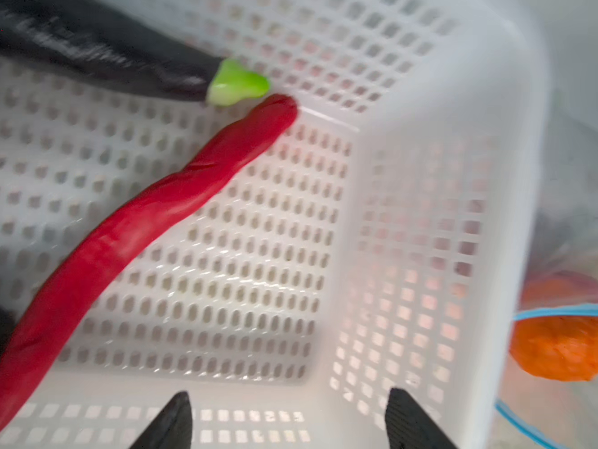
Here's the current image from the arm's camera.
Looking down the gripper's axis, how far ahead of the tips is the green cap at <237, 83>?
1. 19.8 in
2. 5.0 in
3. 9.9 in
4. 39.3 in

2

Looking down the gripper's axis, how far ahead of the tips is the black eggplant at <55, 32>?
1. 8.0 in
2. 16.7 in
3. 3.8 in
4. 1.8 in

3

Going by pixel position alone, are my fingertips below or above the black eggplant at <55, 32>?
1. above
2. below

2

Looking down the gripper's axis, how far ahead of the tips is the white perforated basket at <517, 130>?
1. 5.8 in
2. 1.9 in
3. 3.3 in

3

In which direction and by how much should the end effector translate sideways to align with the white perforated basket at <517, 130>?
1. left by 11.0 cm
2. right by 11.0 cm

2

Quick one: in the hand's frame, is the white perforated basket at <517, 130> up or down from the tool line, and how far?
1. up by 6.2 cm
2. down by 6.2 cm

1

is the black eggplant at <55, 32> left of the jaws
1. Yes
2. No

1

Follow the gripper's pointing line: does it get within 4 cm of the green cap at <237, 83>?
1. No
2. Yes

1

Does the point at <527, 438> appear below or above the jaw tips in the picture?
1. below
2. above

1

